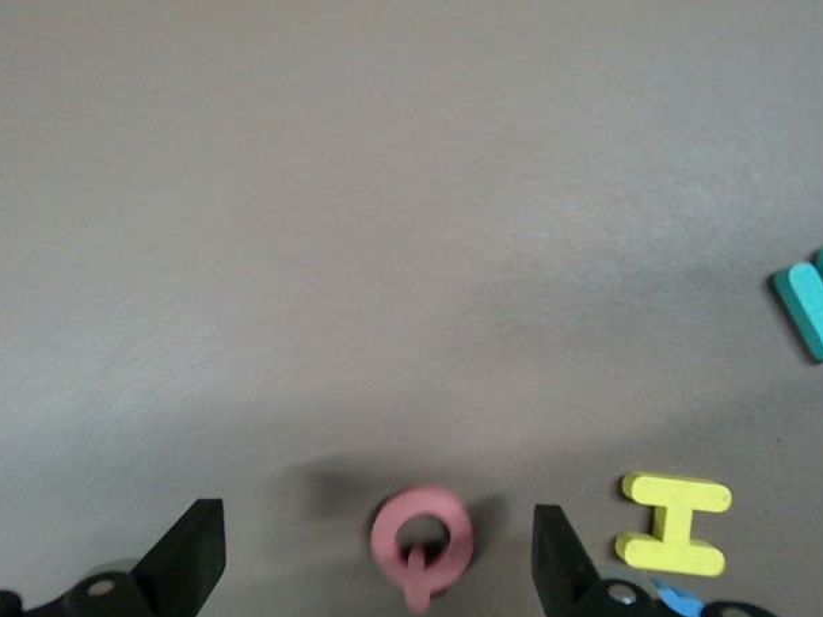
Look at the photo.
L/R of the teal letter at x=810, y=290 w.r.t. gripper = Right
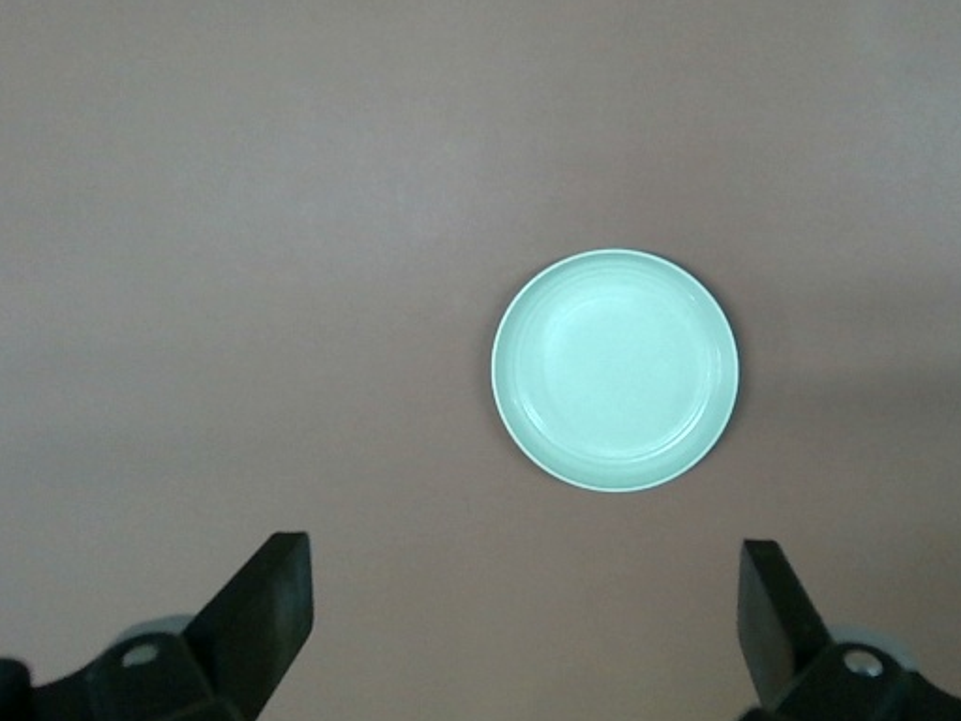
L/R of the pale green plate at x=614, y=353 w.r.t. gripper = Right
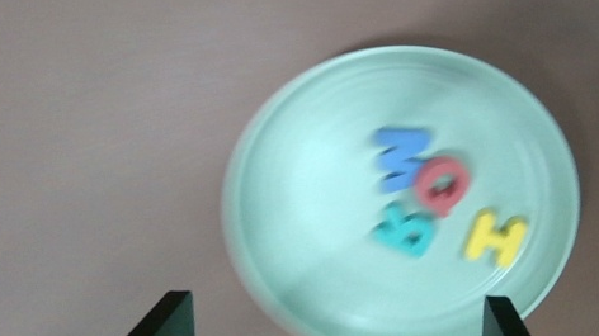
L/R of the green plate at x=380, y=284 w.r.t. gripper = Right
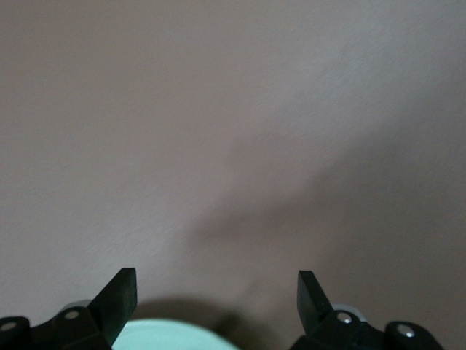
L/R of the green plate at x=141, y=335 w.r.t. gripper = Left
